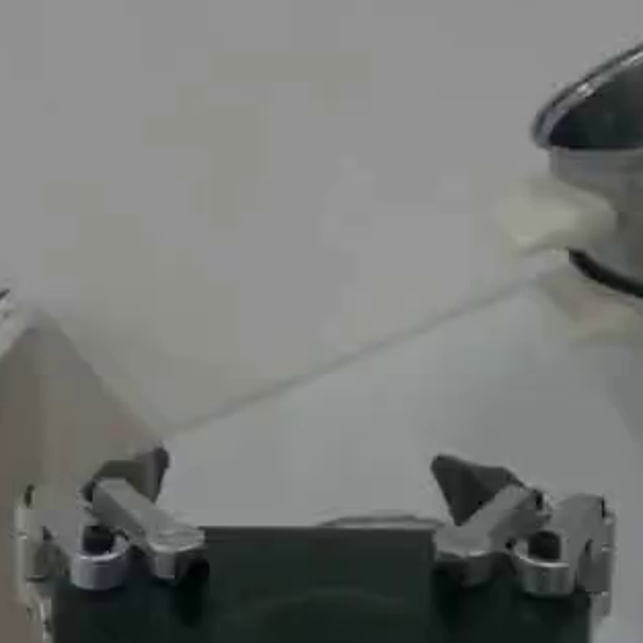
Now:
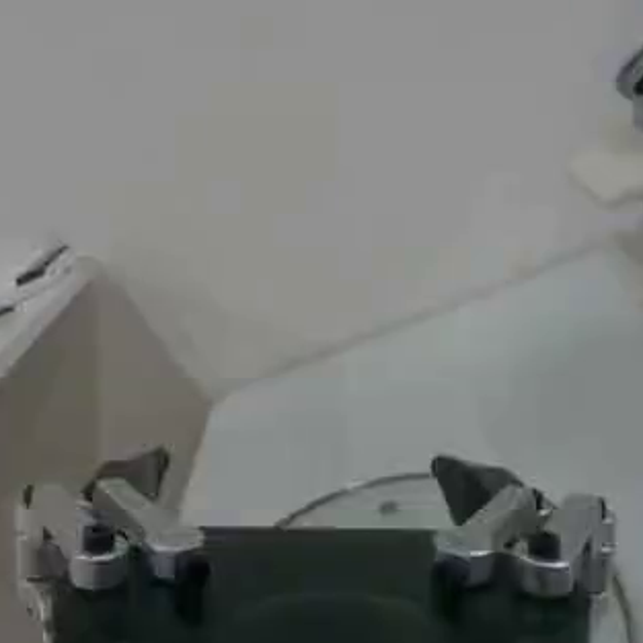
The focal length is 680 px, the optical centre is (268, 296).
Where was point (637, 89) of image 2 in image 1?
[550, 139]
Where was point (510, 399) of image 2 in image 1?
[451, 439]
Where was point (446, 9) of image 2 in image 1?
[380, 54]
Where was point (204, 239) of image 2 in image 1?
[147, 282]
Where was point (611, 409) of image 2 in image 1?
[547, 448]
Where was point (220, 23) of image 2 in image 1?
[158, 68]
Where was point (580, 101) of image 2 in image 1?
[511, 142]
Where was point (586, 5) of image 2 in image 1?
[513, 50]
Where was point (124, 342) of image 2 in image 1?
[68, 387]
